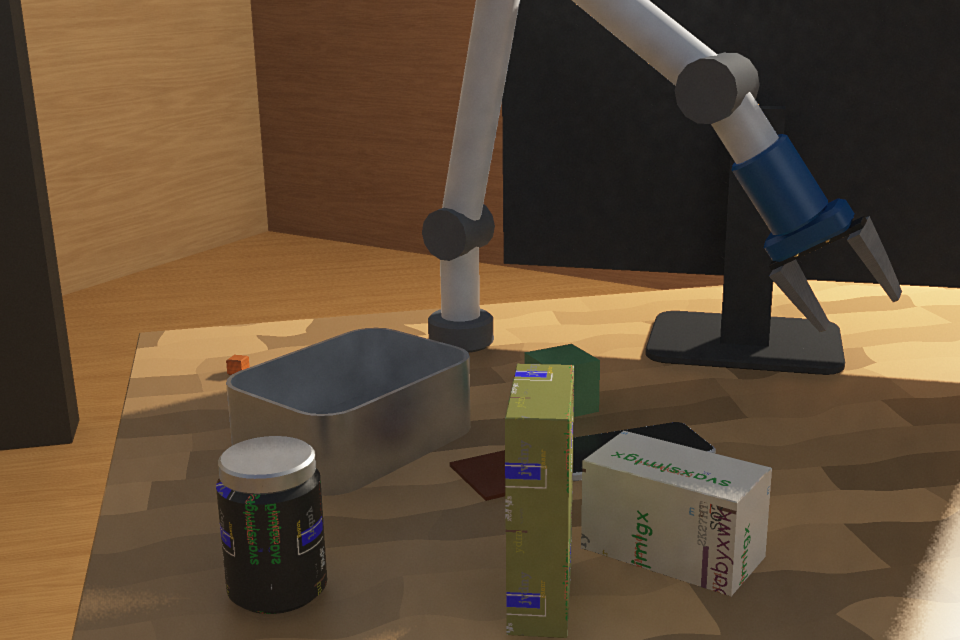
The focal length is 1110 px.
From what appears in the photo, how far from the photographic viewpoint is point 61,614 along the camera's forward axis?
203.2 cm

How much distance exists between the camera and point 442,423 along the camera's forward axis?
1047 millimetres

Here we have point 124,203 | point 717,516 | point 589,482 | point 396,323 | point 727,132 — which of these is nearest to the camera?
point 717,516

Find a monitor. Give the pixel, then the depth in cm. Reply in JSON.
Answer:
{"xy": [677, 186], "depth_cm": 126.9}

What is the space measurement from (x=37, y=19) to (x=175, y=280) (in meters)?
1.010

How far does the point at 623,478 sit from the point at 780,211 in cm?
34.5

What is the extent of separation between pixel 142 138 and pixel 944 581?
12.451 feet

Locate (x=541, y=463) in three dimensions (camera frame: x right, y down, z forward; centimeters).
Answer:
(4.0, 9.3, 71.7)

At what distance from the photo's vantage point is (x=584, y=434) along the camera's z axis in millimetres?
1075

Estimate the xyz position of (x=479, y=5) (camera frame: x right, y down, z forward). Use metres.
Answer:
(-0.001, -0.331, 1.168)

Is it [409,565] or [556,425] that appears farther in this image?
[409,565]

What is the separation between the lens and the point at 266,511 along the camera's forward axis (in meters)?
0.759

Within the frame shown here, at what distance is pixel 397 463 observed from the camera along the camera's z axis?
1007 millimetres

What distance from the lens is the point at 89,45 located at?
12.733 feet

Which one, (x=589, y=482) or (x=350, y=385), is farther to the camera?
(x=350, y=385)

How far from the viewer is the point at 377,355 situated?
1162 mm

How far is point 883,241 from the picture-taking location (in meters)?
1.232

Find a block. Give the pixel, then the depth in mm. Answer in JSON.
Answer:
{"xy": [237, 363], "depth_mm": 1233}

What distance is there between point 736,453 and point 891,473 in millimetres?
135
